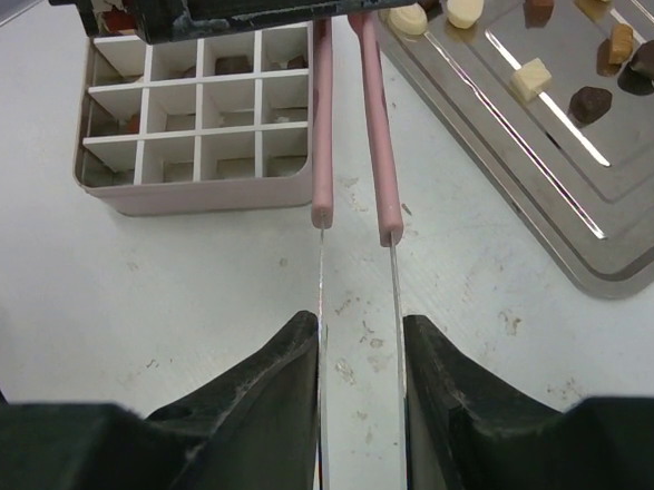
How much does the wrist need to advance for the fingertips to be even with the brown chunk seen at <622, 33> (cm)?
Approximately 33.6cm.
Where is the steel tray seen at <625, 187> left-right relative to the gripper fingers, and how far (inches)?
About 8.5in to the right.
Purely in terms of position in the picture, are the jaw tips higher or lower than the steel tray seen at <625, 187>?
In the picture, the jaw tips appear lower than the steel tray seen at <625, 187>.
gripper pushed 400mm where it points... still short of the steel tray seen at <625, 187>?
no
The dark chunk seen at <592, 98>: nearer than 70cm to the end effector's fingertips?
yes
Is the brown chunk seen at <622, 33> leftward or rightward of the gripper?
Right for the brown chunk seen at <622, 33>.
